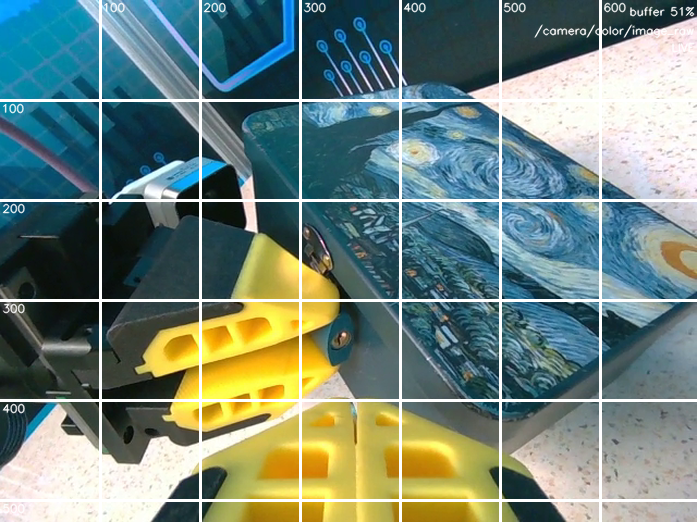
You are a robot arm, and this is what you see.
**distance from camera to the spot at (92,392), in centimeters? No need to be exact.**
14

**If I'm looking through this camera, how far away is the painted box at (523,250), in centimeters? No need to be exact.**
15

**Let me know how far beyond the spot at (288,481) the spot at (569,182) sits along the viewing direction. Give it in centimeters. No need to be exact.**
11

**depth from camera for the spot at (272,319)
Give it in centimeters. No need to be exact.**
14

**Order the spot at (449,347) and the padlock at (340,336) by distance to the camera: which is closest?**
spot at (449,347)

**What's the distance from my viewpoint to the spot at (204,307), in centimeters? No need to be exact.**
13

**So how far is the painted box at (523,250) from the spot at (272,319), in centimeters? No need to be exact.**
9

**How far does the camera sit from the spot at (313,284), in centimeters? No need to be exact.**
15

